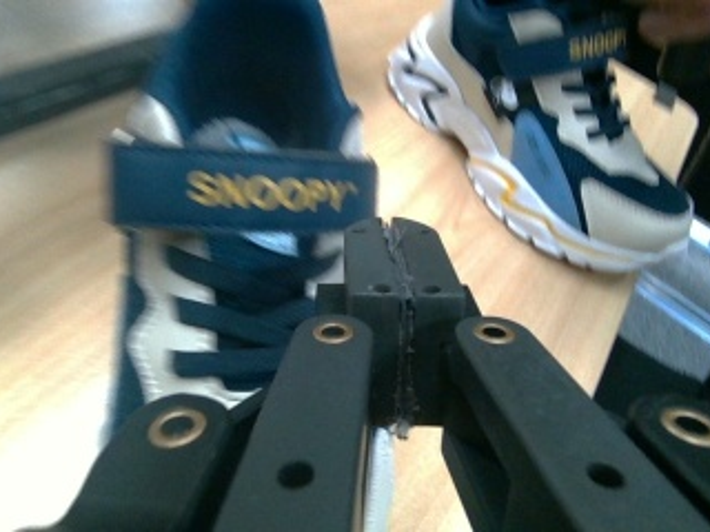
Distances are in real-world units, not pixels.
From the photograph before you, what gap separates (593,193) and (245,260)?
0.656 ft

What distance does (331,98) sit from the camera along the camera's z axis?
16.0 centimetres

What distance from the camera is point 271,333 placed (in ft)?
0.414

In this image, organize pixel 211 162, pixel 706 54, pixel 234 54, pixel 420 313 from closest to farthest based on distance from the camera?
pixel 420 313 → pixel 211 162 → pixel 234 54 → pixel 706 54

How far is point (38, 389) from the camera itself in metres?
0.160

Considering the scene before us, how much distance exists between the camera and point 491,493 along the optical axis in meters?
0.071

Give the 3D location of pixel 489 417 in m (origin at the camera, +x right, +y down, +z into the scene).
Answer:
(0.018, 0.020, 0.064)

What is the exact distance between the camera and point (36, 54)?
0.848ft

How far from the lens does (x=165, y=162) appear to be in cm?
11.2

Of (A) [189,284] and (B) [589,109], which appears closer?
(A) [189,284]

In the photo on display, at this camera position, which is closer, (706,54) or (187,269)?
(187,269)

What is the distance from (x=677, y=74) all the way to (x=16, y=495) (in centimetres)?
33.2

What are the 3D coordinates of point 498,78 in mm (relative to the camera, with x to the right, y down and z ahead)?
(79, -104, 264)

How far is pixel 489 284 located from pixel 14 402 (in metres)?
0.206

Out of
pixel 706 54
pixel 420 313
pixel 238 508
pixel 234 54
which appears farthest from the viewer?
pixel 706 54

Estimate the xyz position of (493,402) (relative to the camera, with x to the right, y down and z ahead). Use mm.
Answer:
(18, 18, 62)

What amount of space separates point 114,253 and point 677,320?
1.293 m

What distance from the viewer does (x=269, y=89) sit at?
0.590ft

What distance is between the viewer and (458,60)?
286mm

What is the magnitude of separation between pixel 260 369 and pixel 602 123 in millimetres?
229

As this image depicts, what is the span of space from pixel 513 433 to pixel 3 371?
173 millimetres

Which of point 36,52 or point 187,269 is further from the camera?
point 36,52

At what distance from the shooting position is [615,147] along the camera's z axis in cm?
25.5
